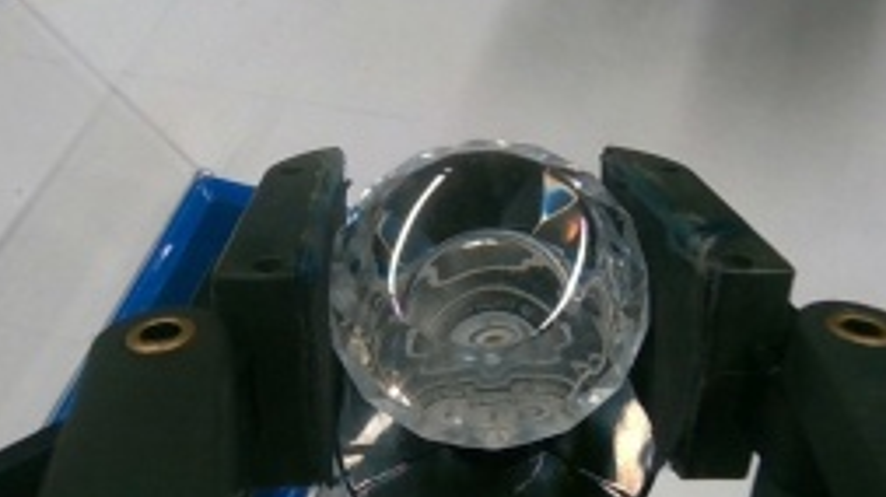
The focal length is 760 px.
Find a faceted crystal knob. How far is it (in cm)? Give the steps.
Position in the image: (488, 267)
Endpoints: (488, 145), (488, 446)
Size in pixels = 446 - 145 = 301 px
Actual size: about 4.0 cm
Depth = focal length * actual size / size in pixels = 760 * 4.0 / 301 = 10.1 cm
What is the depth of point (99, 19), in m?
0.347
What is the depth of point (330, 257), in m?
0.096
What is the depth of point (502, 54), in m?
0.306
